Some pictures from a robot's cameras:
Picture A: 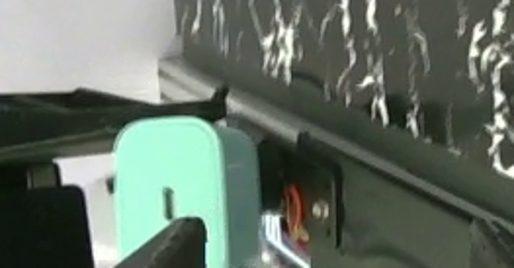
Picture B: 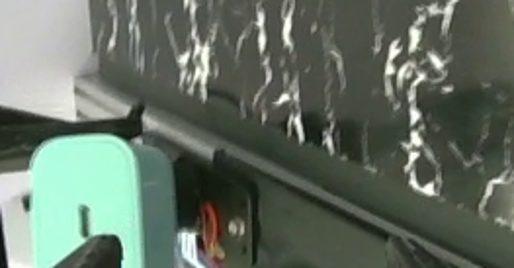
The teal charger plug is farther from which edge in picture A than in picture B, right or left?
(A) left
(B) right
A
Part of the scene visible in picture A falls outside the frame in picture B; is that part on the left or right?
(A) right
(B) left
B
